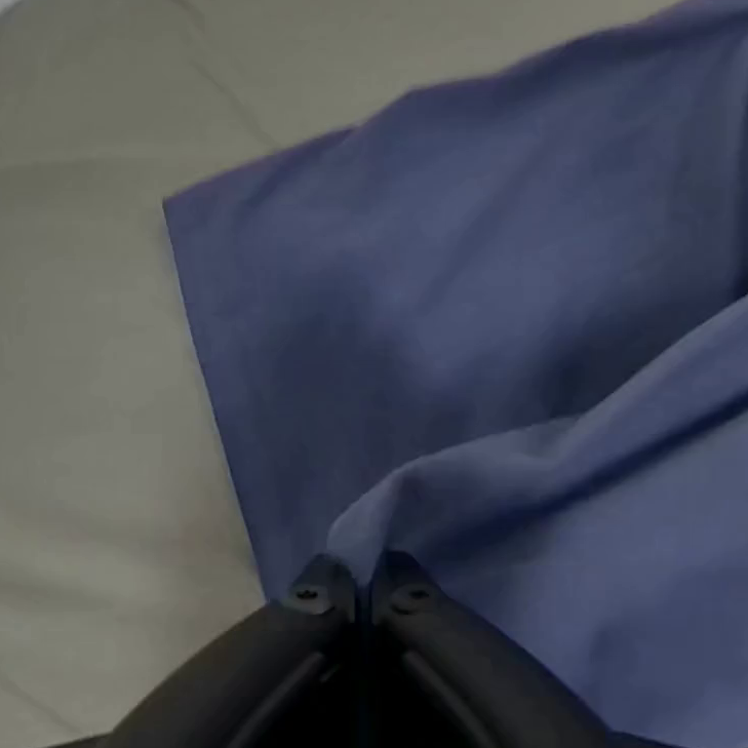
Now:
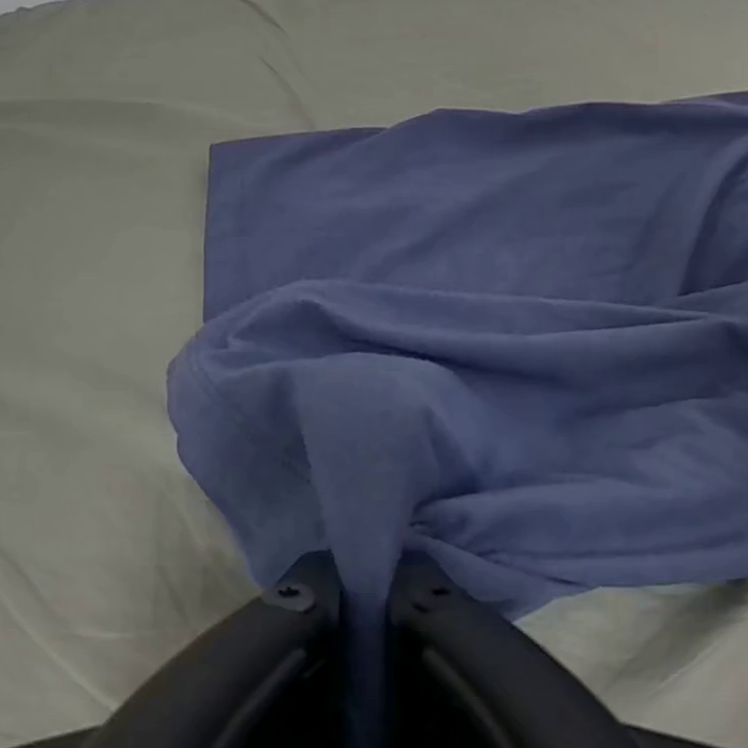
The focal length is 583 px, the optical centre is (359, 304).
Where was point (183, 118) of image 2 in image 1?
[123, 165]
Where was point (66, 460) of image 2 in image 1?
[139, 634]
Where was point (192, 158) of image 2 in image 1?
[149, 220]
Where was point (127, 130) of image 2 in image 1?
[68, 196]
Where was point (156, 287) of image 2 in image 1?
[161, 405]
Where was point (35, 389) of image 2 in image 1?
[78, 559]
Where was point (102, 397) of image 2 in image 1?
[150, 556]
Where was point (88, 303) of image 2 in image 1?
[96, 441]
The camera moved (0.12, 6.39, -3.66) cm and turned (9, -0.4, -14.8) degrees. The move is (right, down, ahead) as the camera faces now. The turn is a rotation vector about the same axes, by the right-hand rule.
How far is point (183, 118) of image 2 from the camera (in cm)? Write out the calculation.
Same point in image 1: (123, 165)
Lens distortion: too large to triangulate
Depth by eye ≈ 38.2 cm
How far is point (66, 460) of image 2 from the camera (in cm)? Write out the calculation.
Same point in image 1: (139, 634)
Lens distortion: too large to triangulate
Depth by eye ≈ 20.0 cm
